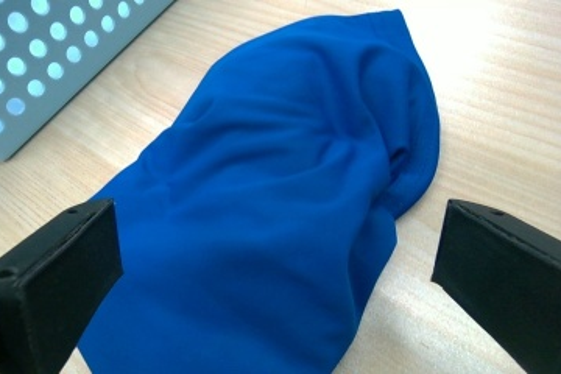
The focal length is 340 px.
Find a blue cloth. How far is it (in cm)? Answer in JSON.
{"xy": [265, 190], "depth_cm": 12.7}
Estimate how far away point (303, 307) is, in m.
0.11
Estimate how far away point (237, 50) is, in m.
0.17
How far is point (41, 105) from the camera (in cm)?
19.5
